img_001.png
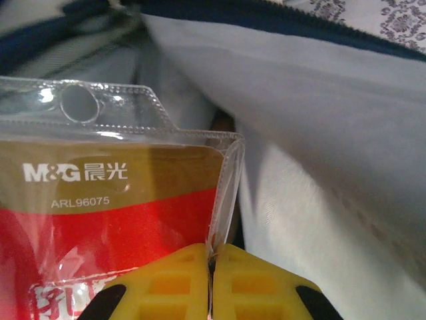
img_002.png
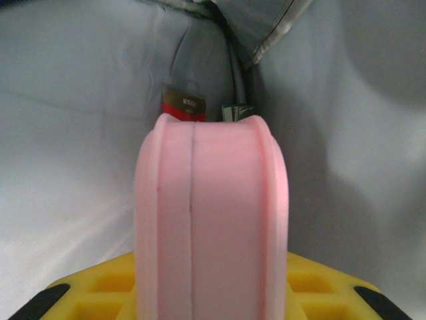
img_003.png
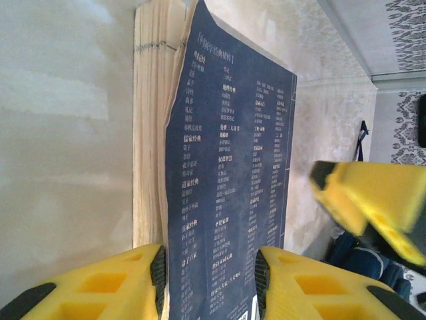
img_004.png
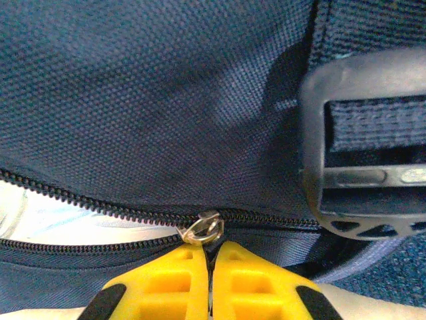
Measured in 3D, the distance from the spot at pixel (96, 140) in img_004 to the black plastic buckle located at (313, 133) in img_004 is 5.0 centimetres.
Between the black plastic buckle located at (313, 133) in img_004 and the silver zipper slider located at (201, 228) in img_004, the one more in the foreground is the black plastic buckle.
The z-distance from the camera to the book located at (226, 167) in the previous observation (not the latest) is 11.6 centimetres.
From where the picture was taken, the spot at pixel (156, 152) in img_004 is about 7.0 centimetres away.
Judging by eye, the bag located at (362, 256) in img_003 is 32.4 centimetres from the camera.
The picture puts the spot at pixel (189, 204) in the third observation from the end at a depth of 5.3 centimetres.
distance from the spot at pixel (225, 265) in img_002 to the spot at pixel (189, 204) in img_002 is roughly 1.4 centimetres
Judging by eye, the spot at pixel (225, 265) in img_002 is 5.3 centimetres from the camera.
